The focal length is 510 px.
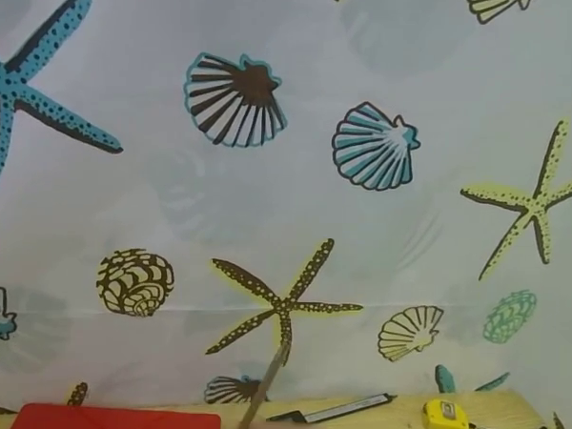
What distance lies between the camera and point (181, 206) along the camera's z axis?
513 mm

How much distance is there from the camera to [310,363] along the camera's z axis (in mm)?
660

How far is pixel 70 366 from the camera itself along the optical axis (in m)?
0.585

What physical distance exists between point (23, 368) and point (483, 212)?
0.580 metres

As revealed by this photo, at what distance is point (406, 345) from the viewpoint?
0.691 metres

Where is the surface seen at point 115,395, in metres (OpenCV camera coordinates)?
(-0.220, 0.259, 0.626)

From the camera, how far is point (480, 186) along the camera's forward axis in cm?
58.8

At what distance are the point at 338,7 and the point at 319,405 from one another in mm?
549

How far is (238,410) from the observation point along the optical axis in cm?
65.7

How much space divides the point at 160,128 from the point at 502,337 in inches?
22.26

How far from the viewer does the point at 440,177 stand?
569 millimetres

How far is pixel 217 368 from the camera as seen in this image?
2.106ft

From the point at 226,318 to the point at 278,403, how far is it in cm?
18.8

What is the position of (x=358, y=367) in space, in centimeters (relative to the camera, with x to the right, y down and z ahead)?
(10.1, 23.7, 68.9)

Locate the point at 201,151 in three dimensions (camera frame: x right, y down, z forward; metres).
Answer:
(-0.081, -0.066, 0.490)

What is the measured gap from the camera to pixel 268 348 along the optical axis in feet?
2.093

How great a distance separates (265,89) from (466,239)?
0.318m
